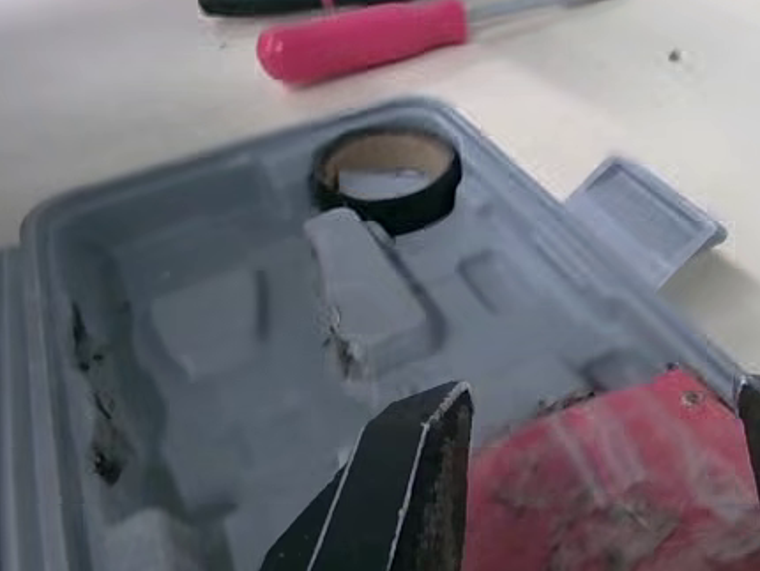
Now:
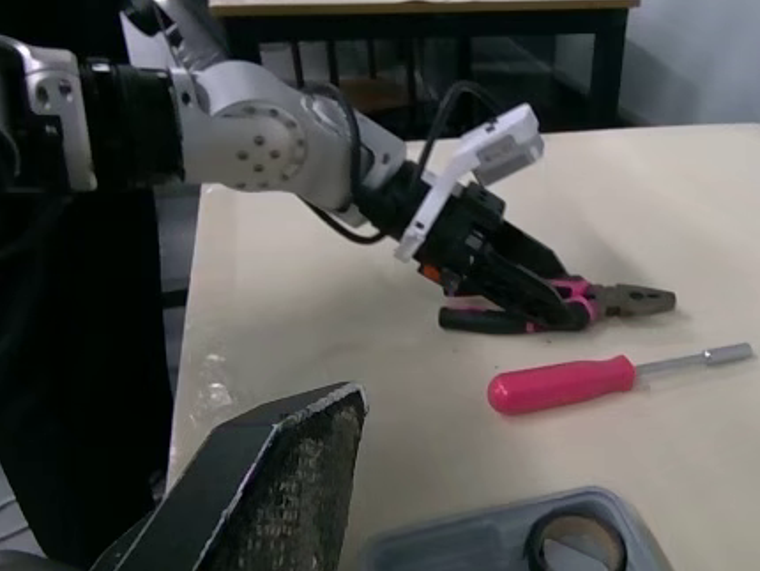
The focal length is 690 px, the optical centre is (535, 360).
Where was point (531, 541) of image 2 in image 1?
[316, 173]
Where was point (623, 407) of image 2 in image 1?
[456, 57]
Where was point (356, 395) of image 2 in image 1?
on the gripper
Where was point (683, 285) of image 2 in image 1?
out of view
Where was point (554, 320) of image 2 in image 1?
out of view
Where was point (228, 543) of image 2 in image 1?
on the gripper
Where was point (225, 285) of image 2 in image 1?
out of view
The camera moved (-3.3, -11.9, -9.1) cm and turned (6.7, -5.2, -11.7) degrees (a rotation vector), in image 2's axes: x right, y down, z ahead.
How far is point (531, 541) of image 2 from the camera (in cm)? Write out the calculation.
Same point in image 1: (316, 173)
Lens distortion: small
With the camera's turn undone = (316, 173) rotated by (-6.7, 5.2, 11.7) degrees = (420, 228)
Shift in y = 228 - 541 = -313 px
Pixels from centre = 228 - 360 = -132 px
Depth = (focal length * move down - pixels from centre * move ahead) / shift = (690 * (-11.9) - (-132) * (-9.1)) / (-313) = (-8211 - 1201.2) / (-313) = -9412.2 / (-313) = 30.1 cm
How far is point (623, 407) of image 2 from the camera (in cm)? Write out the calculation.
Same point in image 1: (456, 57)
Lens distortion: small
With the camera's turn undone = (456, 57) rotated by (-6.7, 5.2, 11.7) degrees = (573, 146)
Shift in y = 146 - 407 = -261 px
Pixels from centre = 146 - 360 = -214 px
Depth = (focal length * move down - pixels from centre * move ahead) / shift = (690 * (-11.9) - (-214) * (-9.1)) / (-261) = (-8211 - 1947.4) / (-261) = -10158.4 / (-261) = 38.9 cm
